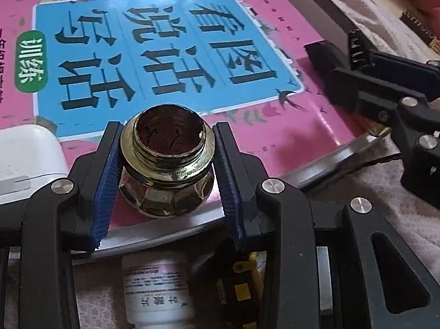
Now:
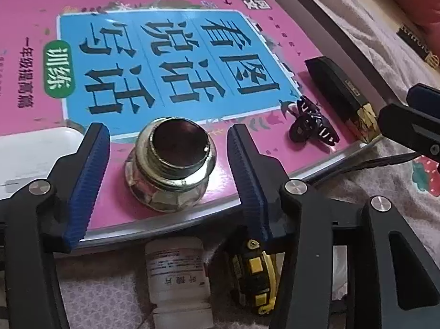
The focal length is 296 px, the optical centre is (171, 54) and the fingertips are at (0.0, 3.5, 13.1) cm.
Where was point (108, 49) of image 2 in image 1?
[85, 38]
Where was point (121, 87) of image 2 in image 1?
[97, 79]
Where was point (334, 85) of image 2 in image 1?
[337, 72]
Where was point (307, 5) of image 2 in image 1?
out of view
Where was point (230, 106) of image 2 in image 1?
[221, 97]
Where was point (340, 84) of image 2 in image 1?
[343, 70]
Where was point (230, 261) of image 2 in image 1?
[214, 284]
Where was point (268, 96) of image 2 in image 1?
[263, 85]
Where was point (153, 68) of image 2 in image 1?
[134, 58]
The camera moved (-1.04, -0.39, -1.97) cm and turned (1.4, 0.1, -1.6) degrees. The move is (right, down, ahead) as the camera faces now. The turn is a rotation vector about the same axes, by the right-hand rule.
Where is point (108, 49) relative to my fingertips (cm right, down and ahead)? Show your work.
In image 1: (85, 38)
Lens distortion: small
Without the rotation = (85, 38) rotated by (-1.4, -0.1, 1.6) degrees = (85, 43)
Parallax in x = 85 - 108 = -23 px
Pixels from centre = 85 - 171 = -86 px
Depth = (focal length · move right - pixels from centre · move ahead) / parallax = (296 · (-1.04) - (-86) · (-1.97)) / (-23) = (-307.84 - 169.42) / (-23) = -477.26 / (-23) = 20.8 cm
Right of the camera = (x - centre x) · depth / focal length = (108 - 171) · 20.8 / 296 = -4.4 cm
Down from the camera = (y - centre y) · depth / focal length = (49 - 54) · 20.8 / 296 = -0.4 cm
From the fingertips = (right, down, depth) - fingertips = (-4.4, -0.4, 20.8) - (0.0, 3.5, 13.1) = (-4.4, -3.9, 7.7) cm
If I closed now, would that point be between the fingertips? no
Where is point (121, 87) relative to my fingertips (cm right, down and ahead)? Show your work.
In image 1: (97, 79)
Lens distortion: small
Without the rotation = (97, 79) rotated by (-1.4, -0.1, 1.6) degrees = (96, 84)
Parallax in x = 96 - 121 = -25 px
Pixels from centre = 96 - 171 = -75 px
Depth = (focal length · move right - pixels from centre · move ahead) / parallax = (296 · (-1.04) - (-75) · (-1.97)) / (-25) = (-307.84 - 147.75) / (-25) = -455.59 / (-25) = 18.2 cm
Right of the camera = (x - centre x) · depth / focal length = (121 - 171) · 18.2 / 296 = -3.1 cm
Down from the camera = (y - centre y) · depth / focal length = (87 - 54) · 18.2 / 296 = 2.0 cm
From the fingertips = (right, down, depth) - fingertips = (-3.1, 2.0, 18.2) - (0.0, 3.5, 13.1) = (-3.1, -1.5, 5.1) cm
If I closed now, would that point be between the fingertips? no
